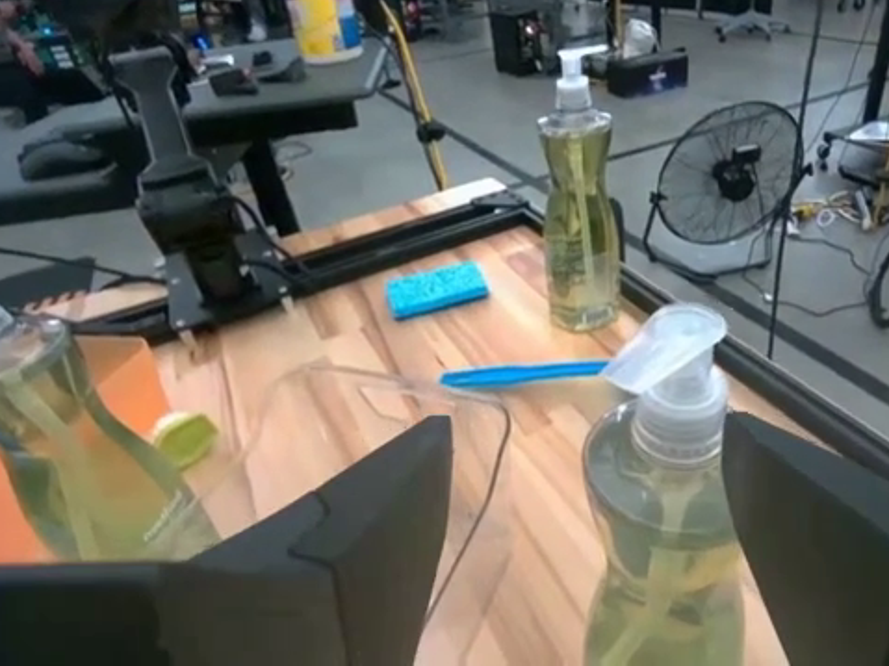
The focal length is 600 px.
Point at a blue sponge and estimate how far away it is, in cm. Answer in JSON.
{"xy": [448, 286], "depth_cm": 65.0}
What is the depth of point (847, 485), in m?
0.075
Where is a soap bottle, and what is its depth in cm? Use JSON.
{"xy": [583, 238], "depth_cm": 54.4}
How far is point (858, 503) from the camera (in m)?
0.071
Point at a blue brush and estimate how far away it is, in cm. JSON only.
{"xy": [509, 375], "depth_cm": 51.9}
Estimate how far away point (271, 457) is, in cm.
48.9
